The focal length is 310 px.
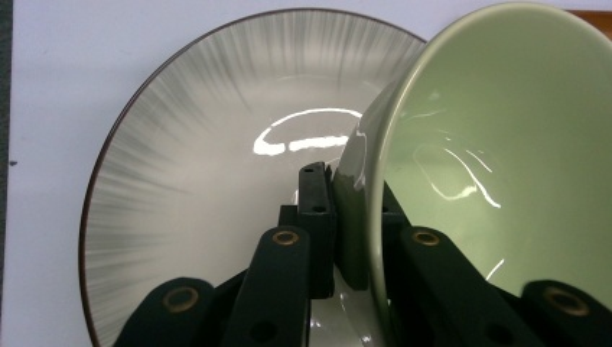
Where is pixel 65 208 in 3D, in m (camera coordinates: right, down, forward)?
(-0.096, 0.014, 0.124)

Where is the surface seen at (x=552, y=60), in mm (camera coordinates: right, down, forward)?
(69, -32, 87)

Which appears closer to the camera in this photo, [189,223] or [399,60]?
[189,223]

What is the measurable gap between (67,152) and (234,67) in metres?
0.077

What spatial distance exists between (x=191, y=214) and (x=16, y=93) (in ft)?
0.290

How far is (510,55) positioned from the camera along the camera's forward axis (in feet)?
0.292

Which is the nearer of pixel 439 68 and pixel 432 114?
pixel 439 68

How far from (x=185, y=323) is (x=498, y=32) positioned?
9.9 cm

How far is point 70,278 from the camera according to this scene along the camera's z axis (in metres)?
0.120

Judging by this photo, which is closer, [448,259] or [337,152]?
[448,259]

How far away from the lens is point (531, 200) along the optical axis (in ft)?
0.386

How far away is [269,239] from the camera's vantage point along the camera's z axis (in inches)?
2.78

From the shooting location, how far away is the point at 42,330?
0.115 m

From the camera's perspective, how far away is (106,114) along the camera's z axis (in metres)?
0.135

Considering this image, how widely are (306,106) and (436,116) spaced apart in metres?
0.059

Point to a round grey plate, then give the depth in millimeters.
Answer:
[210, 145], 132 millimeters

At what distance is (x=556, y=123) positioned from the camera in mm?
100

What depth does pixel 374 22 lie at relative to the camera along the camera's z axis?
0.462ft
